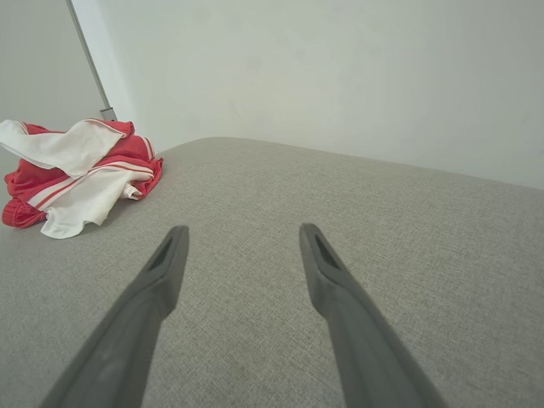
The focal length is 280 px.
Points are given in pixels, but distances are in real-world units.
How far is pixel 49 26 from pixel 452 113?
3.594 feet

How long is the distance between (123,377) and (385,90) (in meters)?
0.551

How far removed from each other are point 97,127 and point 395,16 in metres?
0.470

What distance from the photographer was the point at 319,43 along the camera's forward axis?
53.4 centimetres

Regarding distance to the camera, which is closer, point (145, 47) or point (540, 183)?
point (540, 183)

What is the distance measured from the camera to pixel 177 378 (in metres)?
0.139

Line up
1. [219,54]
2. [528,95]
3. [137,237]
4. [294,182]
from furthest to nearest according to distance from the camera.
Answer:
[219,54], [528,95], [294,182], [137,237]

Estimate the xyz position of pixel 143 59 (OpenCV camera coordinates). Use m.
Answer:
(-0.385, -0.433, 0.838)

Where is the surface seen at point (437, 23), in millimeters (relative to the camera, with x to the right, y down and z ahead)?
(237, -258, 425)

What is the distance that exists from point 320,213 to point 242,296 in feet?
0.352

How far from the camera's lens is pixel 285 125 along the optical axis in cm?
64.7

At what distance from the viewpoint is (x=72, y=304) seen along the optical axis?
0.195 metres

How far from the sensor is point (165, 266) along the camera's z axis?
0.086 metres

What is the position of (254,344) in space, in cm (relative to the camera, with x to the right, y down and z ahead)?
(-1.0, 7.8, 14.9)

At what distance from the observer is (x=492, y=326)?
0.480 feet

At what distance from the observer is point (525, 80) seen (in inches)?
15.36

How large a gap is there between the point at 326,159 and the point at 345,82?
25.9cm

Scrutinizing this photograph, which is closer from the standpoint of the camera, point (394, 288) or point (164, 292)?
point (164, 292)

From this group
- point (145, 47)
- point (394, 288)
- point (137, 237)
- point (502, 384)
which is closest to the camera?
point (502, 384)

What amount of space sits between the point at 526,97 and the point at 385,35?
0.218m

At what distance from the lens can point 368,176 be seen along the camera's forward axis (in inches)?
11.99

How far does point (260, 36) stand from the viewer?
0.595m

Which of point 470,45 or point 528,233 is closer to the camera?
point 528,233
